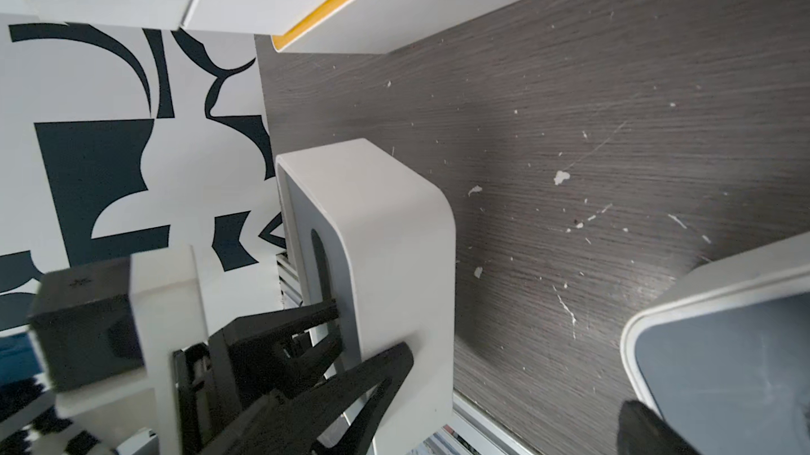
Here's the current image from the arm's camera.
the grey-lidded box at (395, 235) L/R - Left
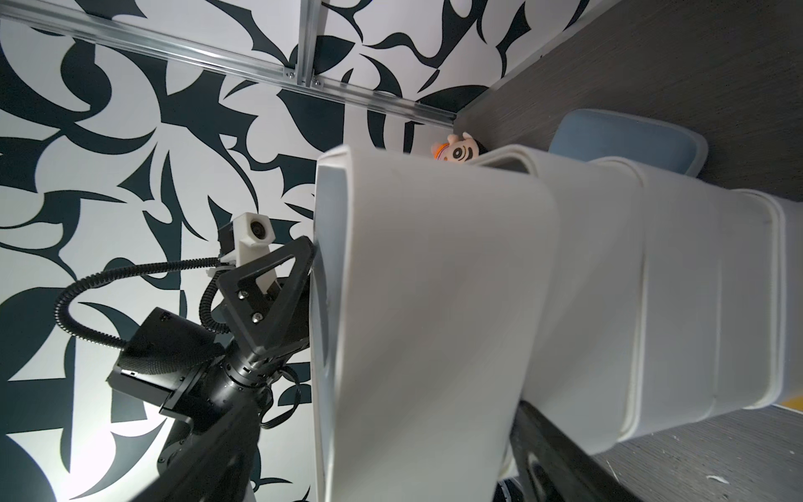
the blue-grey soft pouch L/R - Right
